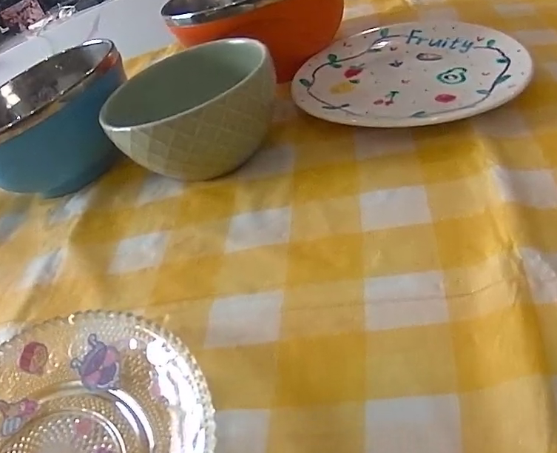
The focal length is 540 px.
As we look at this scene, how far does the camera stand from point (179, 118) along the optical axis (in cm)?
25.4

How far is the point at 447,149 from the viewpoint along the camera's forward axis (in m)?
0.267

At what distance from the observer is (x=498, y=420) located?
0.503ft

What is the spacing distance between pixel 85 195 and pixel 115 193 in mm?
25

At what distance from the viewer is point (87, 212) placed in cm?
32.0

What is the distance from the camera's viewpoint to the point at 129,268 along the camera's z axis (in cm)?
26.5

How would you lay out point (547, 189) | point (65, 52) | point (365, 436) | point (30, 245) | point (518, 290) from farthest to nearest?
point (65, 52) → point (30, 245) → point (547, 189) → point (518, 290) → point (365, 436)

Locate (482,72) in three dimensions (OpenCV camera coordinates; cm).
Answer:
(12.2, -9.5, 30.8)

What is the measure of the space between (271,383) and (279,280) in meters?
0.051

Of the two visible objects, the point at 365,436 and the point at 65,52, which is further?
the point at 65,52

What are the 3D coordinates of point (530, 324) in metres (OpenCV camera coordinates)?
(0.086, 0.029, 0.173)

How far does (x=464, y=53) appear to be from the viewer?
0.334m

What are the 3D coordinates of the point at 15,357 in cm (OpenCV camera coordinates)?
(-9.9, 4.7, 18.9)

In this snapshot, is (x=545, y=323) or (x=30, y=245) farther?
(x=30, y=245)

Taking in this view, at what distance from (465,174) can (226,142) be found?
0.115 meters

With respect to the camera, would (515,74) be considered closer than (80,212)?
Yes

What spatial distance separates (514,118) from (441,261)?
11.4cm

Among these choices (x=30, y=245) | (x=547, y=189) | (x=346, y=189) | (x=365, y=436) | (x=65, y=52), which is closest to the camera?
(x=365, y=436)

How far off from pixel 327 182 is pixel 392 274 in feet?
0.245

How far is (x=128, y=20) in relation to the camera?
1.508 m

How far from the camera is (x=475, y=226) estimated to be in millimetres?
221

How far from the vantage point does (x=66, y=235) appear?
30.6 centimetres

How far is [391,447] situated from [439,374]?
0.100 feet
